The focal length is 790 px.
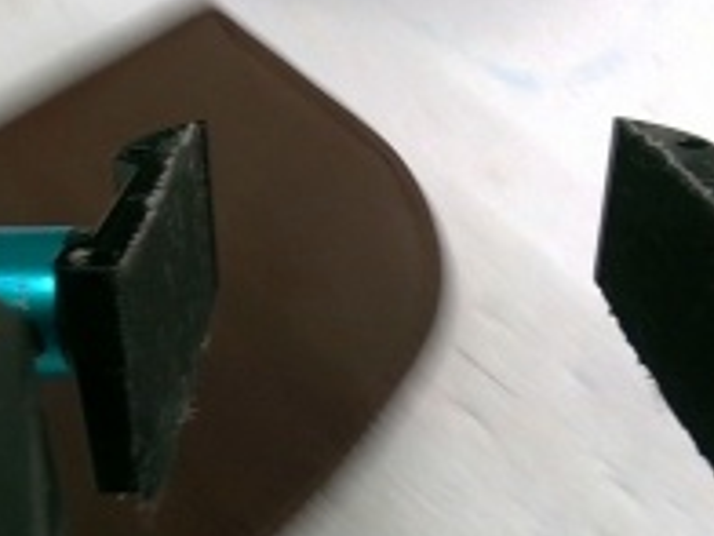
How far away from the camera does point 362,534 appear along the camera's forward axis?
145 mm

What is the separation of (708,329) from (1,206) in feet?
0.420

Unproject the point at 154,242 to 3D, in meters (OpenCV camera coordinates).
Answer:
(-0.022, -0.003, 0.087)

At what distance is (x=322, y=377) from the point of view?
15.4 cm

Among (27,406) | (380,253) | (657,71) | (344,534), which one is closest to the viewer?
(27,406)

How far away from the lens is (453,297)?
0.545ft

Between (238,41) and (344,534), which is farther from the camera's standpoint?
(238,41)

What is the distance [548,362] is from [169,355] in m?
0.095

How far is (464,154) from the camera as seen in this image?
0.180 metres

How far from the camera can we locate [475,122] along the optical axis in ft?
0.606

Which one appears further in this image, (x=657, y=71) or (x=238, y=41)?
(x=657, y=71)

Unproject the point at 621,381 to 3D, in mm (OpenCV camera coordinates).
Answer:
(55, 23, 166)

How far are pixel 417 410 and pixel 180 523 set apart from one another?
0.158ft

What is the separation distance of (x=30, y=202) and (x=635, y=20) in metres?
0.158

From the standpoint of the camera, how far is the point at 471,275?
0.169 meters

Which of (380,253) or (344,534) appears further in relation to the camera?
(380,253)

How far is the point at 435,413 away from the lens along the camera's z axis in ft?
0.511

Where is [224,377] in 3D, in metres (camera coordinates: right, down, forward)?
(-0.025, 0.020, 0.150)

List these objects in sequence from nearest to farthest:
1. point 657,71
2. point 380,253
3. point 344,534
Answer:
1. point 344,534
2. point 380,253
3. point 657,71

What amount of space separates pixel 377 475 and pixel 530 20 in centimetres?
12.1

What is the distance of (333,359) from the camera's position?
0.511 ft

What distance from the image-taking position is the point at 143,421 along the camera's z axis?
0.084 metres

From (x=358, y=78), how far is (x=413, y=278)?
51 millimetres
